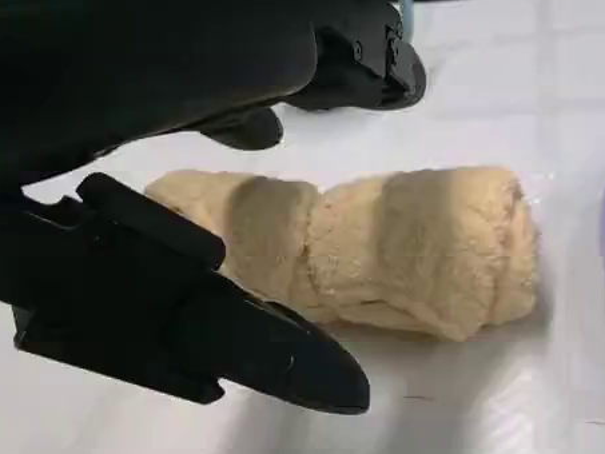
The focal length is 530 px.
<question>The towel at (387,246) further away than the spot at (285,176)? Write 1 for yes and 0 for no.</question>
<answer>0</answer>
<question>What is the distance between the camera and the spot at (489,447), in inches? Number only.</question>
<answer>6.7</answer>
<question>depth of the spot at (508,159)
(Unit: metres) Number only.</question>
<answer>0.267</answer>
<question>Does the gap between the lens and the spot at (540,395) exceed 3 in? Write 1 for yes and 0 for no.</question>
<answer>1</answer>
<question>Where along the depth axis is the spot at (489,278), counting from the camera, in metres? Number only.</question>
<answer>0.165</answer>
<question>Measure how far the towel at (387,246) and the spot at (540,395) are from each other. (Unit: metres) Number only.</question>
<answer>0.073</answer>
